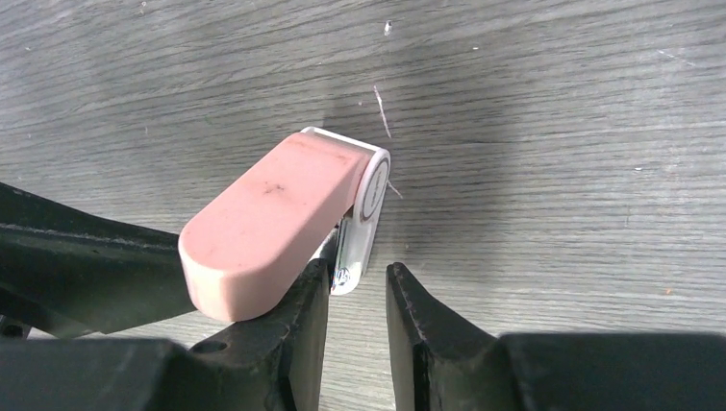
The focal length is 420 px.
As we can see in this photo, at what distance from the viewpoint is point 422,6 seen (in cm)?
11.8

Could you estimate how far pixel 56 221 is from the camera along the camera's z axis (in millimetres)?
99

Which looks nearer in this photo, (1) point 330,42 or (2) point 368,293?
(1) point 330,42

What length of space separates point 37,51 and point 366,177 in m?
0.165

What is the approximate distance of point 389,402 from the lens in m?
0.188

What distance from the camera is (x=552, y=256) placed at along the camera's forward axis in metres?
0.133

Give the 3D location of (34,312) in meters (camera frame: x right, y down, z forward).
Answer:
(-0.092, 0.030, 0.114)

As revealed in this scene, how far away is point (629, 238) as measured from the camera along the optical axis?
122mm

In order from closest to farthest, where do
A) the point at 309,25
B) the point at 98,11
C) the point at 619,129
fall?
the point at 619,129
the point at 309,25
the point at 98,11

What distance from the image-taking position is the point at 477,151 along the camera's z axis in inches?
5.06

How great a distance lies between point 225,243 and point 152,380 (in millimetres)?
54

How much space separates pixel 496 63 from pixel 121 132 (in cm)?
15.7

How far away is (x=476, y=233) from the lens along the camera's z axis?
140 millimetres

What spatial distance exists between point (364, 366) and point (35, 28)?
20.2 cm

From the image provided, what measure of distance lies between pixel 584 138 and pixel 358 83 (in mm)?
69

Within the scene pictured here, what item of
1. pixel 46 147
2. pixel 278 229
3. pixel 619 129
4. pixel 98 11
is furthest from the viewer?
pixel 46 147

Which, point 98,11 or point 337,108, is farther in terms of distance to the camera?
point 98,11

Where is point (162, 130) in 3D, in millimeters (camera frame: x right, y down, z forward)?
(-83, -31, 172)

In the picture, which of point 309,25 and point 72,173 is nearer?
point 309,25

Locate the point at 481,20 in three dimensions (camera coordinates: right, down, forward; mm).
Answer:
(32, -50, 114)

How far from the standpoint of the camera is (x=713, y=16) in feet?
0.317

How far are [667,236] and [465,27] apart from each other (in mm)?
83

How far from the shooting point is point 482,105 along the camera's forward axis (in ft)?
0.403
